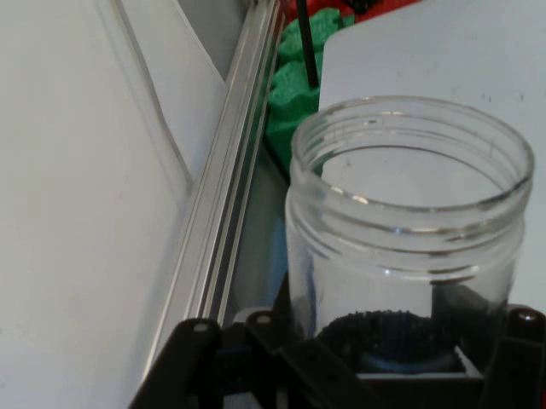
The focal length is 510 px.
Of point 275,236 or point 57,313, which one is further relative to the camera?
point 275,236

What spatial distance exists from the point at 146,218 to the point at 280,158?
0.347 metres

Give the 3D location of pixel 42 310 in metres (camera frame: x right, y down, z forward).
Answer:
(-0.209, 0.096, 0.471)

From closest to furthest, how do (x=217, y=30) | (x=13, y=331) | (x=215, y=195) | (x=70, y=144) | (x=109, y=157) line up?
(x=13, y=331), (x=70, y=144), (x=109, y=157), (x=215, y=195), (x=217, y=30)

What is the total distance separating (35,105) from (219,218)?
234 millimetres

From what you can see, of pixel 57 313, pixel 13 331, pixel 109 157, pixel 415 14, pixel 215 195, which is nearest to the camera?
pixel 13 331

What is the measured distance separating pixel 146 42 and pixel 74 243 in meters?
0.323

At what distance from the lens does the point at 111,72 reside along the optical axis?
63.0 cm

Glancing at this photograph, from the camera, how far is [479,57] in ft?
1.998

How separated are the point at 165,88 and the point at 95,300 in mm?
332

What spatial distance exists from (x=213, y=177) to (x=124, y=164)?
12.4cm

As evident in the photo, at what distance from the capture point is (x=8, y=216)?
460 millimetres

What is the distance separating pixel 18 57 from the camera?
0.505 m

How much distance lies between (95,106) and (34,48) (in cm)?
9.0

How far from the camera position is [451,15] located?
693mm

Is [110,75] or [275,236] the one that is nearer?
[110,75]

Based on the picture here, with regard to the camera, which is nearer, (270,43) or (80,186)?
(80,186)

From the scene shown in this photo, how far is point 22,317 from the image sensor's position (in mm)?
450

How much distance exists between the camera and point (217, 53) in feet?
2.954

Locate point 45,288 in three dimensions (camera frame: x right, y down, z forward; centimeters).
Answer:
(-20.9, 7.8, 47.9)

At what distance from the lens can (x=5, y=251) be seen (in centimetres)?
44.9

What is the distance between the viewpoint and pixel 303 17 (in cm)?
77.3

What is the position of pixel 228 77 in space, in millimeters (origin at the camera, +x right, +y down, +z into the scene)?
(-77, -219, 887)
